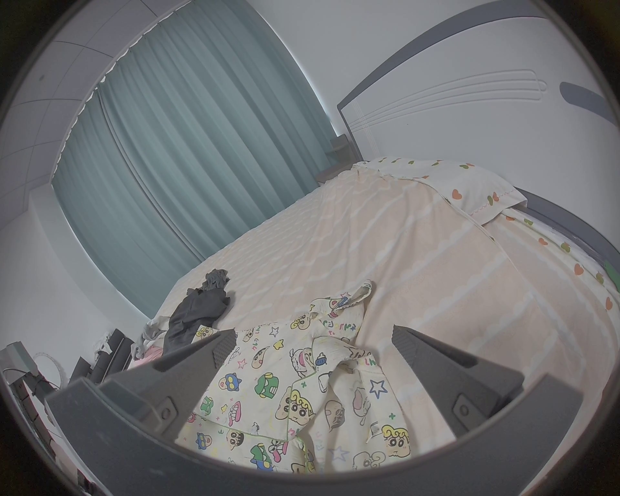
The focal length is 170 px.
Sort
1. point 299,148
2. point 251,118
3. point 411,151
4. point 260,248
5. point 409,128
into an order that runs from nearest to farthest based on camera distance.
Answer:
point 409,128 → point 411,151 → point 260,248 → point 251,118 → point 299,148

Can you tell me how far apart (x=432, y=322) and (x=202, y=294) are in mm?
627

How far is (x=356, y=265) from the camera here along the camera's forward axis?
0.35 meters

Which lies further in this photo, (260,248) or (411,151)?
(260,248)

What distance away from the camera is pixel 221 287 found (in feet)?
2.21

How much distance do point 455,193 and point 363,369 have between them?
348mm

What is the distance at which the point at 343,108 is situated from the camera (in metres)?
0.85

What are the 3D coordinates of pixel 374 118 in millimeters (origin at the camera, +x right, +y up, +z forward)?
(313, 630, 650)

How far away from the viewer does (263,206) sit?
1453 millimetres

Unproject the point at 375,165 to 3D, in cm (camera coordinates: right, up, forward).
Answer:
(27.7, 34.4, 62.8)

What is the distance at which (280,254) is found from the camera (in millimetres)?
634

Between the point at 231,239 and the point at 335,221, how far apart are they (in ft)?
4.35

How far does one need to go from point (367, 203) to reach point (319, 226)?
0.19 meters

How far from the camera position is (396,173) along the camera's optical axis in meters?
0.46

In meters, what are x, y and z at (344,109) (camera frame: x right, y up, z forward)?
(0.217, 0.870, 0.851)

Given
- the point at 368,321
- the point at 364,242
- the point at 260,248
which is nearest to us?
the point at 368,321

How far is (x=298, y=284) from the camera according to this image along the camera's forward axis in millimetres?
427

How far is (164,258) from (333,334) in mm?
2046

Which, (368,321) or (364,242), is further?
(364,242)

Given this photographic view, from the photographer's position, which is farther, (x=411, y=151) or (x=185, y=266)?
(x=185, y=266)

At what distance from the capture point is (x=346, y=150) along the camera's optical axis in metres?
1.15

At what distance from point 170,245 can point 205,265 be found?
2.409ft

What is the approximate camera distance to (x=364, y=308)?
0.27 m
